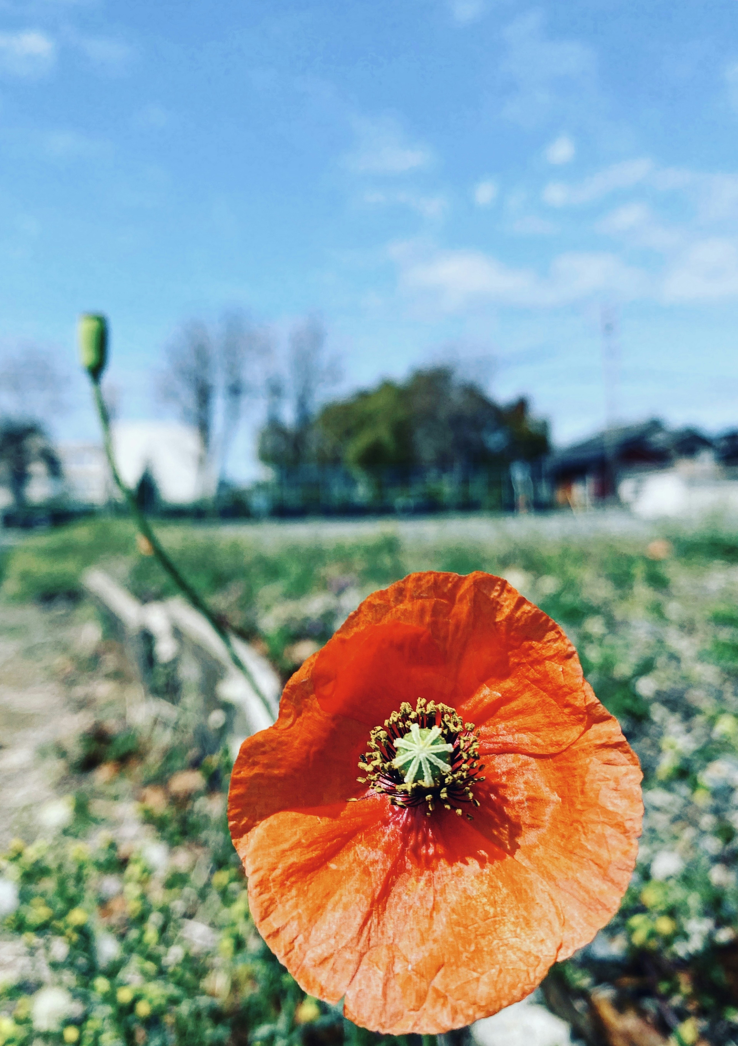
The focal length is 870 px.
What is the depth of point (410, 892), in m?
0.155
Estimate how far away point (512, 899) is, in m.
0.152
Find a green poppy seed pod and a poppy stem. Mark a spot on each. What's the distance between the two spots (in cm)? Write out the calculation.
Green poppy seed pod: at (93, 343), depth ≈ 19.1 cm
Poppy stem: at (159, 549), depth ≈ 18.8 cm
Difference across the image ≈ 4.8 cm
Depth difference = 19.1 − 18.8 = 0.3 cm
Straight-line distance = √(difference across the image² + depth difference²) = √(4.8² + 0.3²) = 4.8 cm
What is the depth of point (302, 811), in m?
0.162
